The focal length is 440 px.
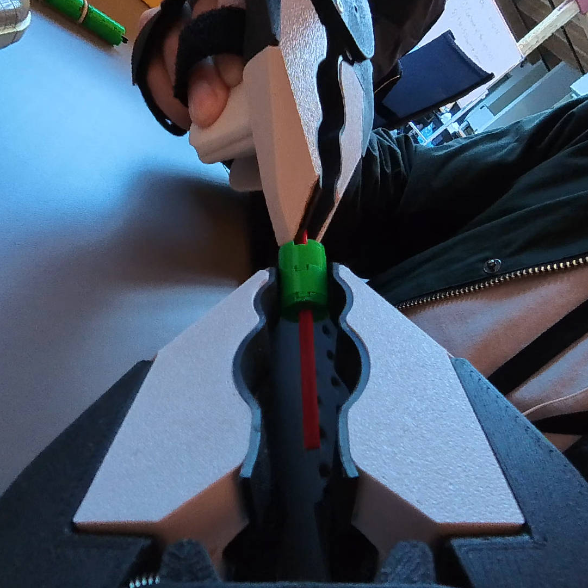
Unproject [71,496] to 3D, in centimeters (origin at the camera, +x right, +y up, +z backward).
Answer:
(-3.4, -3.2, -6.8)

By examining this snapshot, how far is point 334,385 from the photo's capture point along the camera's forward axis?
282 mm

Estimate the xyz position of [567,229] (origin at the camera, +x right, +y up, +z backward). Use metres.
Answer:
(0.183, 0.043, -0.289)

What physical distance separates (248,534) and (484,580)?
0.165 metres

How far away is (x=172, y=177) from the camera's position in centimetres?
32.4

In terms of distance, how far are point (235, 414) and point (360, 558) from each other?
17.2 cm

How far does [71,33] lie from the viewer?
0.334 meters

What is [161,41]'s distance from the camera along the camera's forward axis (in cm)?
21.9

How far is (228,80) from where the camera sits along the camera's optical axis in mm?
175

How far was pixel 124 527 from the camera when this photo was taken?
63mm

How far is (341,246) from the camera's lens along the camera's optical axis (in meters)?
0.389

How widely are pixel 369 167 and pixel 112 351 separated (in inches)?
10.73

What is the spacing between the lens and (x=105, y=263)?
232 millimetres

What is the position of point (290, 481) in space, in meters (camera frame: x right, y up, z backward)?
(-0.002, -0.094, -0.214)

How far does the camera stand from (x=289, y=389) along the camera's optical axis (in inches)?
9.84

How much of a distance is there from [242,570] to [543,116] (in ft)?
1.338
